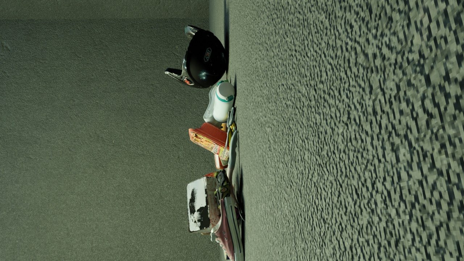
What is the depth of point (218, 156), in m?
1.466
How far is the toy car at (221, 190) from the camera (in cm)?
102.6
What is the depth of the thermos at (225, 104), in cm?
115.2
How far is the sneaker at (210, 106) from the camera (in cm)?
136.2
